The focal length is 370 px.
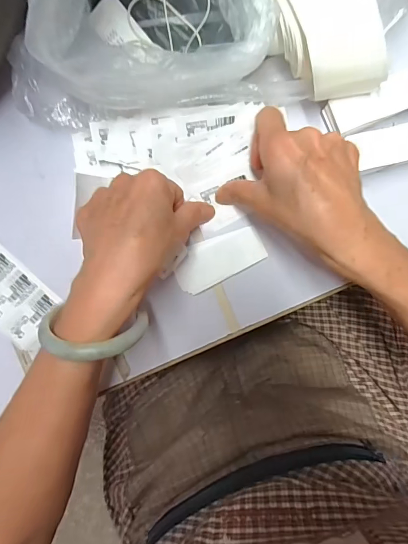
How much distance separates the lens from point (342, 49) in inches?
10.17

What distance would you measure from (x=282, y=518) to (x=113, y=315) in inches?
7.46

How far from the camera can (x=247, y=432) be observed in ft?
1.11

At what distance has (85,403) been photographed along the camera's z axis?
255mm

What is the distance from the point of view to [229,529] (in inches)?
10.85

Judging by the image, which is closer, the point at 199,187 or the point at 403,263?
the point at 403,263

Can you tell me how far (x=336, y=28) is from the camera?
25.2 cm

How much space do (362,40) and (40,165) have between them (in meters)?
0.28

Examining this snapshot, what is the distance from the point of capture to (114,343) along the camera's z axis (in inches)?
9.56

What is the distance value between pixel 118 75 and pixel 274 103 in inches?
5.59

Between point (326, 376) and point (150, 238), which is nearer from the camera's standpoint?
point (150, 238)

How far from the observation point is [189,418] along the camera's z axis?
384 millimetres

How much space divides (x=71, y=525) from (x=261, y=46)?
130.4 centimetres

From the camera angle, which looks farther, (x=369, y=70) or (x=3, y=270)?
(x=3, y=270)

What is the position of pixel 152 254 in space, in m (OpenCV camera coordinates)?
(-0.034, -0.013, 0.250)

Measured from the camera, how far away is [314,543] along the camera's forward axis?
0.25m

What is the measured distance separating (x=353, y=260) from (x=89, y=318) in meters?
0.18

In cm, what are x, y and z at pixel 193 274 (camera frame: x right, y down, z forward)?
(-0.8, 0.1, 33.1)

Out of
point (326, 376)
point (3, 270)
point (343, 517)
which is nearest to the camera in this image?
point (343, 517)

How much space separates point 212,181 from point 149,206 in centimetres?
8.8

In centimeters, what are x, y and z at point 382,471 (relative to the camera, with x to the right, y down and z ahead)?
(15.2, 16.7, 32.6)

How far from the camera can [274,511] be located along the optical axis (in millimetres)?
284

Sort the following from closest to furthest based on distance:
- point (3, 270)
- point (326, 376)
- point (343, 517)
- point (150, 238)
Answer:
1. point (150, 238)
2. point (343, 517)
3. point (3, 270)
4. point (326, 376)
